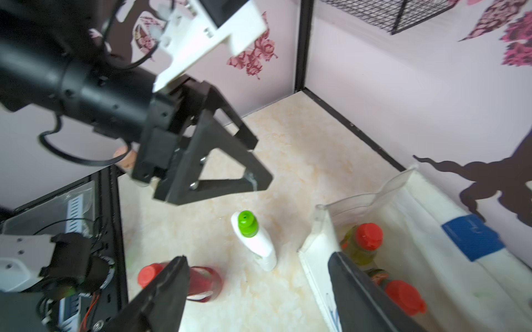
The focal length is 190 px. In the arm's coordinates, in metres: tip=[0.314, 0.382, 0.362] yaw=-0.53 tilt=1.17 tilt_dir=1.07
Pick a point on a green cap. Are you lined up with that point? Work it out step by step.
Green cap: pixel (248, 225)
Going straight down, the gripper lands at: (271, 312)
Gap right in the image ≈ -0.027 m
Gap up in the image ≈ 0.080 m
Image right, in the arm's axes = (cos(yaw), sin(yaw)) = (cos(-0.53), sin(-0.53)) = (0.863, -0.506)
Image up, in the arm's axes = (-sin(yaw), cos(yaw)) = (0.506, 0.863)
Move = gap right × image right + gap up × image up = -0.027 × (0.863, -0.506) + 0.080 × (0.506, 0.863) = (0.017, 0.083) m
Target = tip + move = (0.314, 0.382) + (0.017, 0.083) = (0.331, 0.465) m
Distance to move = √(0.017² + 0.083²) = 0.085 m
Lined up (within 0.02 m)? 0.085 ≥ 0.02, so no
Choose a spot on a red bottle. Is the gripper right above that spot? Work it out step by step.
Red bottle: pixel (206, 285)
Going straight down, the gripper lands at: (271, 312)
Gap right in the image ≈ -0.107 m
Gap up in the image ≈ 0.028 m
Image right, in the arm's axes = (cos(yaw), sin(yaw)) = (cos(-0.53), sin(-0.53)) = (0.863, -0.506)
Image up, in the arm's axes = (-sin(yaw), cos(yaw)) = (0.506, 0.863)
Move = gap right × image right + gap up × image up = -0.107 × (0.863, -0.506) + 0.028 × (0.506, 0.863) = (-0.078, 0.078) m
Target = tip + move = (0.314, 0.382) + (-0.078, 0.078) = (0.236, 0.460) m
Distance to move = √((-0.078)² + 0.078²) = 0.110 m
Lined up (within 0.02 m)? 0.110 ≥ 0.02, so no
